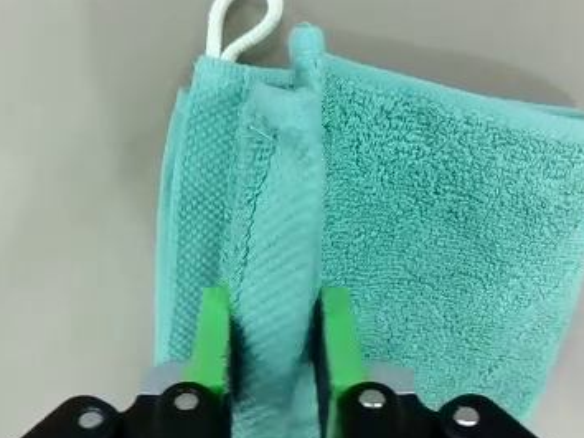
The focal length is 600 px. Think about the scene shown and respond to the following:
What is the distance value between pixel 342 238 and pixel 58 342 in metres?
0.126

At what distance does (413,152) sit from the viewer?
0.176 meters

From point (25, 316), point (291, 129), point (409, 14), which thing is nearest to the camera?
point (291, 129)

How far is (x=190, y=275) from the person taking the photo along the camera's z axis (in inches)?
6.73

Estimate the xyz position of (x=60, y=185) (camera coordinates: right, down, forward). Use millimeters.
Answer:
(-83, -11, 203)

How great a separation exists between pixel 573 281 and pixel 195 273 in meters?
0.135

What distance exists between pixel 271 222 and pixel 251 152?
2.2cm

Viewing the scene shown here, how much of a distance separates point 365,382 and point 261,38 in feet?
0.396

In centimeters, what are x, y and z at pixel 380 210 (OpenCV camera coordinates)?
(2.7, -0.2, 18.3)

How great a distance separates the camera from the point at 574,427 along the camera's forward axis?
0.283m

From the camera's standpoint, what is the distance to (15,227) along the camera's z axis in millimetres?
207

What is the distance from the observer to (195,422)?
3.91 inches

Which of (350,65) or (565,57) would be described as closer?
(350,65)

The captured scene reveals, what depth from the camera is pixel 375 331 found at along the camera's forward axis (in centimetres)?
19.9

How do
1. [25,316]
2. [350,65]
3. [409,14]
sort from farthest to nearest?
[25,316], [409,14], [350,65]

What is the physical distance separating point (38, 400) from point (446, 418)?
198 millimetres

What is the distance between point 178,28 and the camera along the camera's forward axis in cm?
18.7

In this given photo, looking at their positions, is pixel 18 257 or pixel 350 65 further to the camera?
pixel 18 257

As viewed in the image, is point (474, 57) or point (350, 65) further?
point (474, 57)

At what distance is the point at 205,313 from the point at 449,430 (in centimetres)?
6.3

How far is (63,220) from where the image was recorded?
20.8 centimetres

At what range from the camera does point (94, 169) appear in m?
0.202

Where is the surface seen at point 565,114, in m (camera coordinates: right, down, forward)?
(0.094, -0.034, 0.189)
